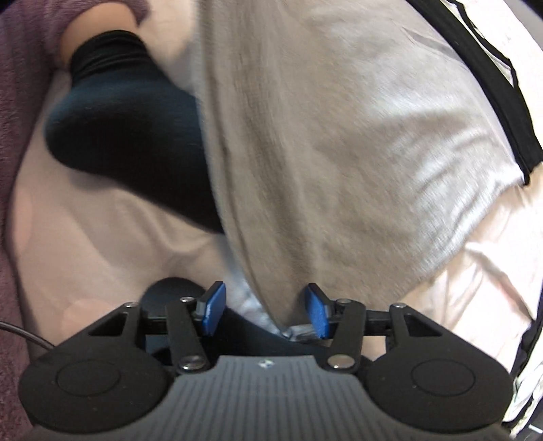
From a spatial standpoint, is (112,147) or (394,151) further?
(394,151)

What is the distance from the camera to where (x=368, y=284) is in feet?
0.578

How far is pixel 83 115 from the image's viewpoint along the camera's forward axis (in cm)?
14.0

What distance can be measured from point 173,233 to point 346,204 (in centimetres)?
12.4

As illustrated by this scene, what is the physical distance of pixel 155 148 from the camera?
15.4cm

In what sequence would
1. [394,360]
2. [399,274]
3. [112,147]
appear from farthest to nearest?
[399,274], [112,147], [394,360]

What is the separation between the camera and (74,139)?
145mm

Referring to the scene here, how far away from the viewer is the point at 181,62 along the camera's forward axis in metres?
0.167

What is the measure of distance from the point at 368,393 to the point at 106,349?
65 millimetres

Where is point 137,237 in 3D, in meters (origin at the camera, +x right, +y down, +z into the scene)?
(-0.093, 0.007, 0.168)

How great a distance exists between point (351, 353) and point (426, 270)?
163mm

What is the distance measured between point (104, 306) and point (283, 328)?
0.450ft

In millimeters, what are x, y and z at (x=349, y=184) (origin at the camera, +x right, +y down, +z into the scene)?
(61, -32, 178)

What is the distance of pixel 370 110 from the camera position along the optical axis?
0.182 metres

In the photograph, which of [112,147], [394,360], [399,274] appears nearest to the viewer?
[394,360]

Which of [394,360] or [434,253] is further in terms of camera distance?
[434,253]

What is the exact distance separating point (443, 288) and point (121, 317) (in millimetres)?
234

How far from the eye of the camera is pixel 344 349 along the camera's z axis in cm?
6.3

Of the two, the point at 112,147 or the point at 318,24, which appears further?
the point at 318,24

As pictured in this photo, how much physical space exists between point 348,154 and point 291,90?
0.064m

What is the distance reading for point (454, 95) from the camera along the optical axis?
0.645ft

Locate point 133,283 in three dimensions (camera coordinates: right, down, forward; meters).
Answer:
(-0.098, 0.040, 0.166)

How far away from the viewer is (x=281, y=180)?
15.6 centimetres
